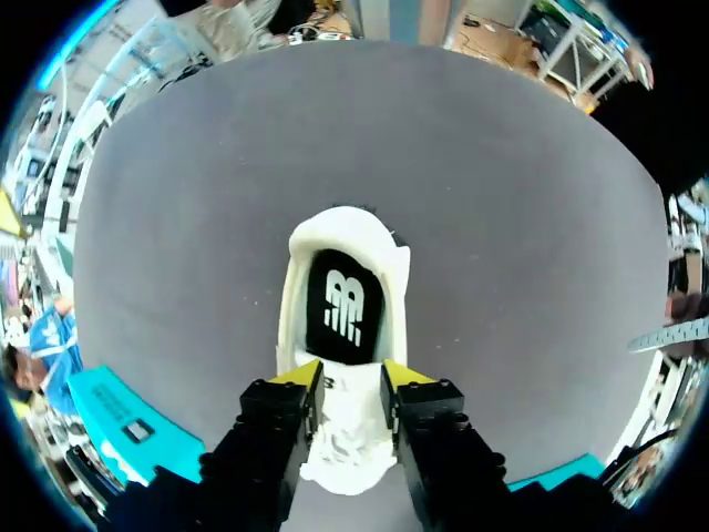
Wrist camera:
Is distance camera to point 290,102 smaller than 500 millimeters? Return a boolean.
true

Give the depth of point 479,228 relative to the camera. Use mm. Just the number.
205

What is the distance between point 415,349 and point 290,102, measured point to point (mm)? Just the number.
314

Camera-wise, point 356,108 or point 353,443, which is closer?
point 353,443

